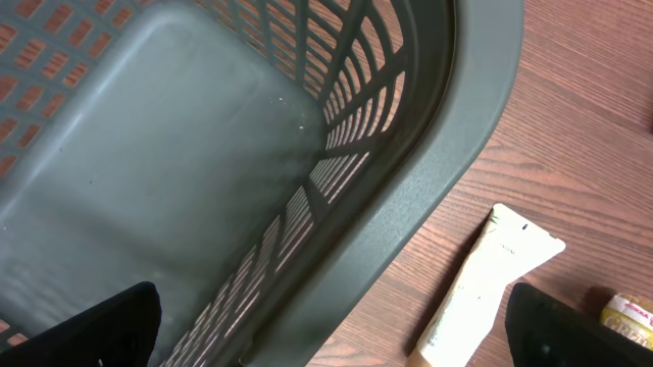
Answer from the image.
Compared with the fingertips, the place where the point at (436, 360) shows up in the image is lower.
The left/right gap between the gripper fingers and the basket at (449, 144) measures 33mm to the right.
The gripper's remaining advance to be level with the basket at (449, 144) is 14mm.
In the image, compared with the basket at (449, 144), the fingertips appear lower.
